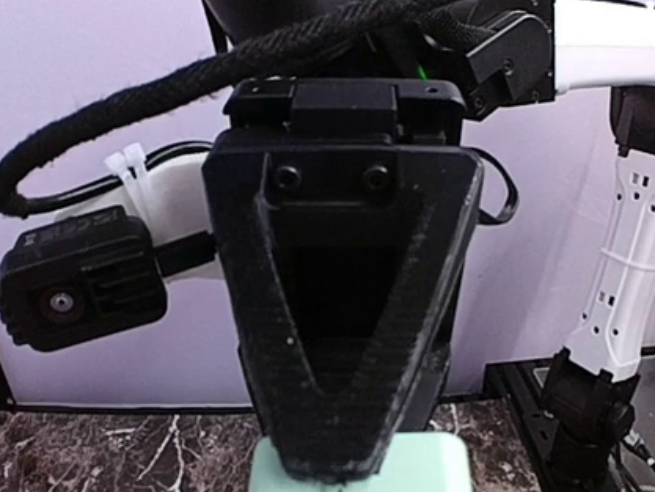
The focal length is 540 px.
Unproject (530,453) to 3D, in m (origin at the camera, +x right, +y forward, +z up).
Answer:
(0.224, 0.537, -0.227)

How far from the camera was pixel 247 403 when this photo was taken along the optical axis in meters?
0.722

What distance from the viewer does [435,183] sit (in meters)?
0.117

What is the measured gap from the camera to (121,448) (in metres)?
0.576

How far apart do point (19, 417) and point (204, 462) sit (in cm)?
29.1

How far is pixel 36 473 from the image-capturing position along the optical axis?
53.0cm

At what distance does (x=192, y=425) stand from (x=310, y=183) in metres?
0.566

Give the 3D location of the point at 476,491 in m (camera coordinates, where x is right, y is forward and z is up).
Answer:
(0.151, 0.493, -0.247)

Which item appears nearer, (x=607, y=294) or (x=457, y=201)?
(x=457, y=201)

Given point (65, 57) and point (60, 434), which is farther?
point (60, 434)

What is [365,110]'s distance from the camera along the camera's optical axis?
0.131m

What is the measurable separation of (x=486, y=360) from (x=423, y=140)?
2.045 ft

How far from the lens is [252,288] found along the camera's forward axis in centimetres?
10.4

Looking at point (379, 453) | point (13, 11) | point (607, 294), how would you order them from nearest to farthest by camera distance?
point (379, 453), point (607, 294), point (13, 11)

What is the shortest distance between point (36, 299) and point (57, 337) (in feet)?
0.053

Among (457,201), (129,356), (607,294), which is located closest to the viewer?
(457,201)

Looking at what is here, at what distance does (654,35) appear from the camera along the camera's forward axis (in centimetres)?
29.2

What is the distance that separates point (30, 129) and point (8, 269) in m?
0.537

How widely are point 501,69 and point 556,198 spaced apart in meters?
0.456

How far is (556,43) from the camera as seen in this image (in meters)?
0.242

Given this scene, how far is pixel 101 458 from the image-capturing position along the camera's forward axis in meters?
0.560

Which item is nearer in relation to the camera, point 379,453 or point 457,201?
point 379,453

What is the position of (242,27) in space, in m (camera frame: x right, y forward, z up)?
(-0.032, 0.188, 0.081)
